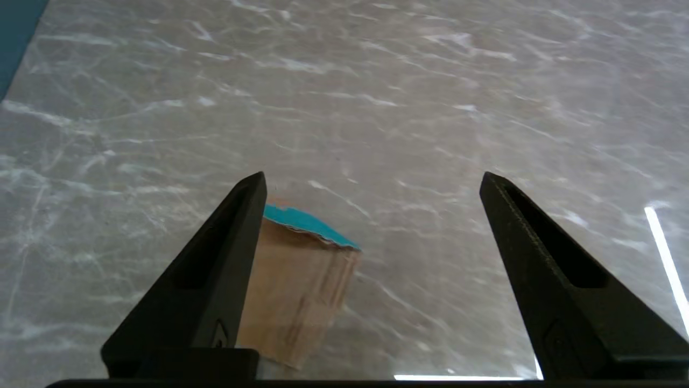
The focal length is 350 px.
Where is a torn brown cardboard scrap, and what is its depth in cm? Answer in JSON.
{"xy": [307, 257], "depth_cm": 19.5}
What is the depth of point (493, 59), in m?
0.264
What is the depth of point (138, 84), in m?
0.227
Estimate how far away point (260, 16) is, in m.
0.267
